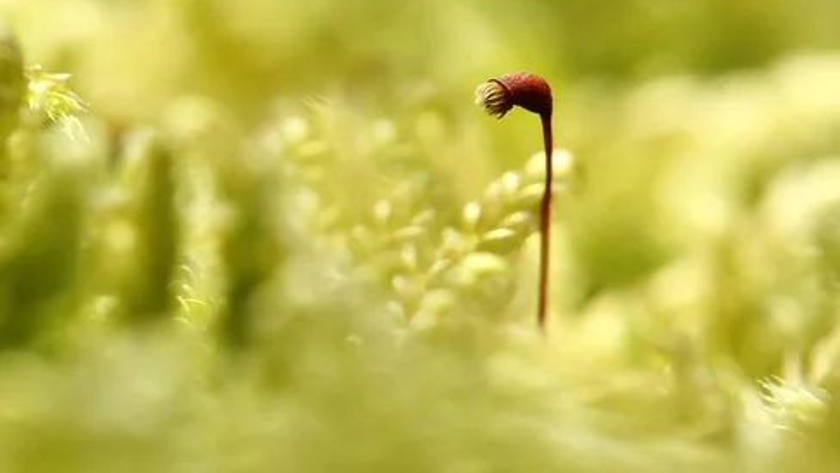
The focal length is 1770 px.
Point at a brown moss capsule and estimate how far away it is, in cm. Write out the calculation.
Pixel: (543, 107)
Endpoints: (515, 73), (544, 327)
Size in the image = sqrt((544 - 515)^2 + (327 - 73)^2) = 256 px
True size ≈ 1.2 cm
Depth = focal length * true size / size in the image = 1770 * 1.2 / 256 = 8.3 cm
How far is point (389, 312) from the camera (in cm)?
8.2
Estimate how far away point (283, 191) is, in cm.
8.9
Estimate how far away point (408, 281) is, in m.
0.08
